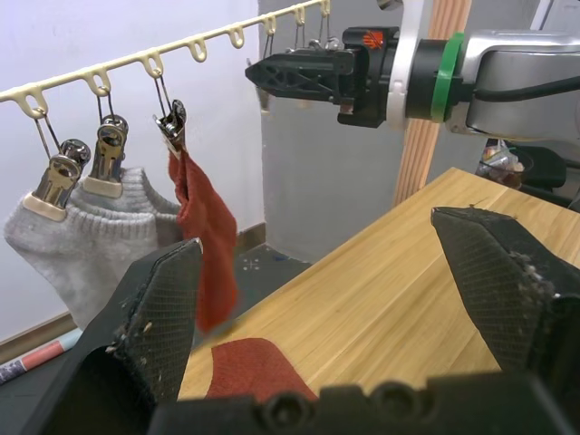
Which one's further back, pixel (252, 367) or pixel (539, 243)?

pixel (252, 367)

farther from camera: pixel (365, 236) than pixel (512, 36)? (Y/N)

Y

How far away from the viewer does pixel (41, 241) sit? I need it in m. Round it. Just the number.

0.26

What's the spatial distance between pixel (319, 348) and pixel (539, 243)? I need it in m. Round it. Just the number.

0.32

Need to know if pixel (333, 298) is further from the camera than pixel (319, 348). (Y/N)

Y

